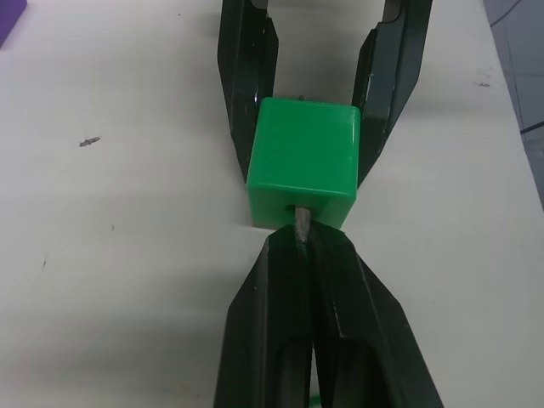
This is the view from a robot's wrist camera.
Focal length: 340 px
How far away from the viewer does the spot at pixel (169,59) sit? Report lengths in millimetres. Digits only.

139

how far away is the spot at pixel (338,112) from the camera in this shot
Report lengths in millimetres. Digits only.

92

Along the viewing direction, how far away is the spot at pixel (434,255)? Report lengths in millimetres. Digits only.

105

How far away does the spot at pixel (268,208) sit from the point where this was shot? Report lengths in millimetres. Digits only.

94

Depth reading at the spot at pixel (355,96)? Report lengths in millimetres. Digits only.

105

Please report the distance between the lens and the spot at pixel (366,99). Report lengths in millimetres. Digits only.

96

